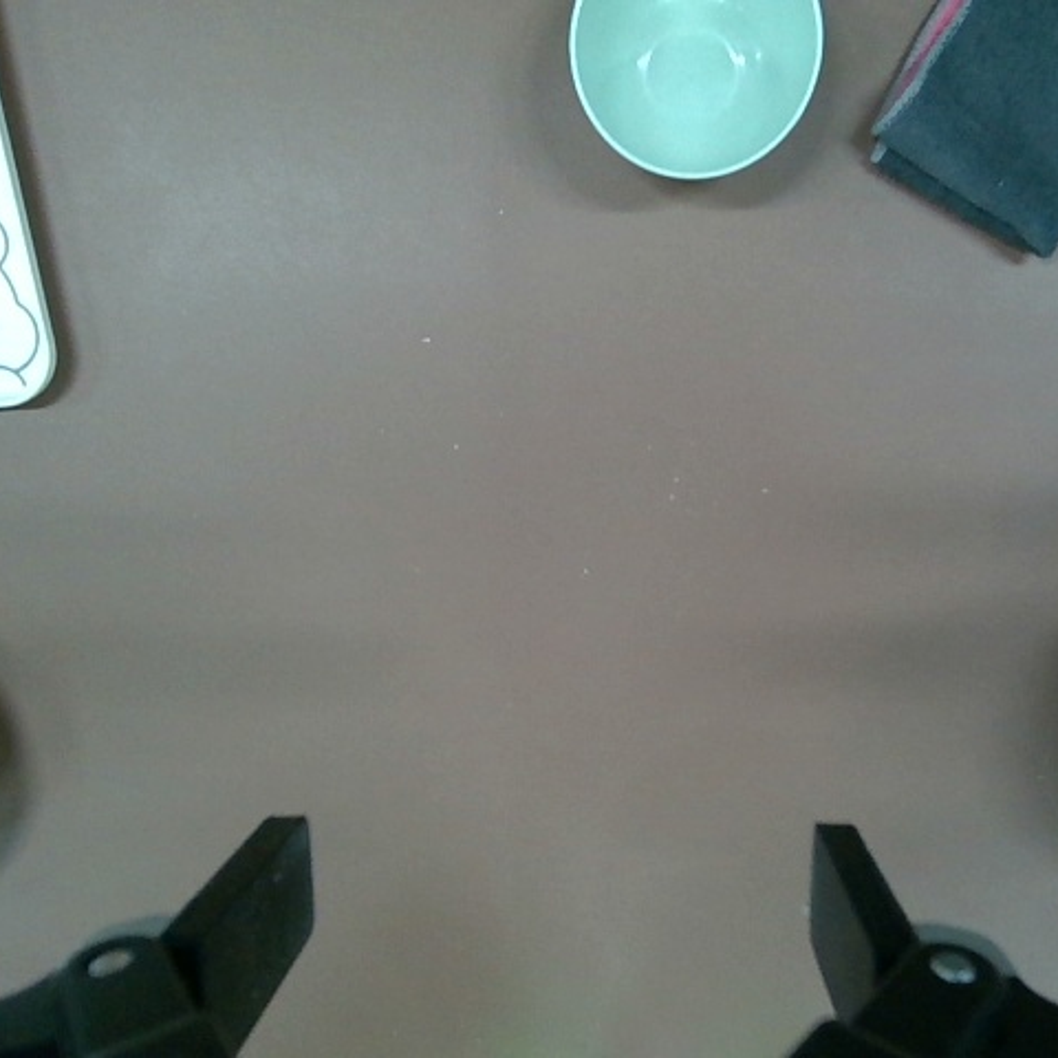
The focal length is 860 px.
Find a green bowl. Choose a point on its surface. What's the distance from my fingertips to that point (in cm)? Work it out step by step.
Where the fingertips would meet: pixel (568, 843), depth ~ 16.4 cm
Green bowl: pixel (695, 87), depth ~ 44.5 cm
Ahead = object depth - fingertip depth = 44.5 - 16.4 = 28.1 cm
Right of the fingertips ~ 4.8 cm
Down from the fingertips ~ -29.4 cm
Distance = sqrt(ahead**2 + right**2 + down**2) = sqrt(28.1**2 + 4.8**2 + (-29.4)**2) = 41.0 cm
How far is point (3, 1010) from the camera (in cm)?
10.4
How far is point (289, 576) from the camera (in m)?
0.525
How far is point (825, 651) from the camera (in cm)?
52.5
